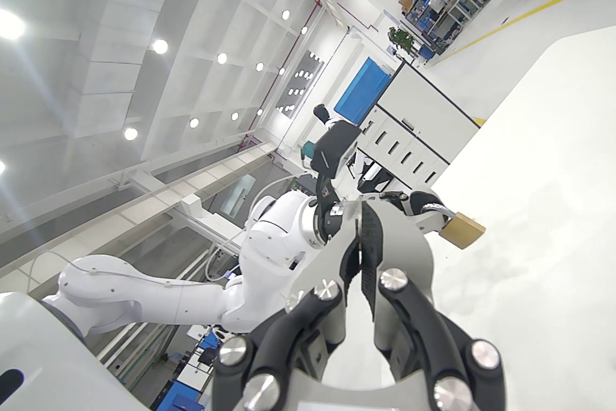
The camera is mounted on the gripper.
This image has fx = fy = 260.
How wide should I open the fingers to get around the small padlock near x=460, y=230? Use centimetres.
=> 3.6
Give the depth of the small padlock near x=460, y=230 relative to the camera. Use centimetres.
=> 27.4
